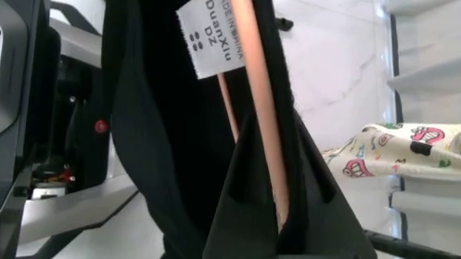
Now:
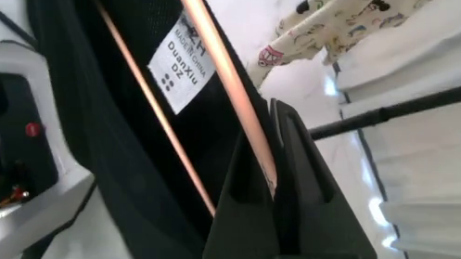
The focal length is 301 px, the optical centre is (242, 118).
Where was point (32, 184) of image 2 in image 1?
[82, 174]
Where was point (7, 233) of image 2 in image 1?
[46, 215]
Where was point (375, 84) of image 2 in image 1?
[439, 185]
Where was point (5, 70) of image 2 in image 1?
[99, 64]
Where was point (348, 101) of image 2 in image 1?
[403, 189]
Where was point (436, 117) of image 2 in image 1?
out of view
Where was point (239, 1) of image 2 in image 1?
[326, 53]
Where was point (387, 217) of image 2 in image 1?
out of view
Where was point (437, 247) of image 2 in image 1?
out of view
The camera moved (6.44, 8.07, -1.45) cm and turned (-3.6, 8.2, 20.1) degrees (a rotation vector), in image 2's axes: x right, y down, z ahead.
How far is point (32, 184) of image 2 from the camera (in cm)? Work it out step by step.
Match in image 1: (82, 174)
Lens distortion: small
Without the rotation = (82, 174) rotated by (3.6, -8.2, -20.1) degrees = (55, 222)
Disparity in y = 222 − 184 = 38 px
Pixels from centre = 222 − 118 = 104 px
Depth = (focal length × move down − pixels from centre × move ahead) / disparity = (301 × 8.07 − 104 × (-1.45)) / 38 = (2429.07 − (-150.8)) / 38 = 2579.87 / 38 = 67.9 cm
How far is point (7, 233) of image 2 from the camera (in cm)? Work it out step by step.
Match in image 1: (46, 215)
Lens distortion: small
Without the rotation = (46, 215) rotated by (3.6, -8.2, -20.1) degrees = (33, 277)
Disparity in y = 277 − 233 = 44 px
Pixels from centre = 277 − 118 = 159 px
Depth = (focal length × move down − pixels from centre × move ahead) / disparity = (301 × 8.07 − 159 × (-1.45)) / 44 = (2429.07 − (-230.55)) / 44 = 2659.62 / 44 = 60.4 cm
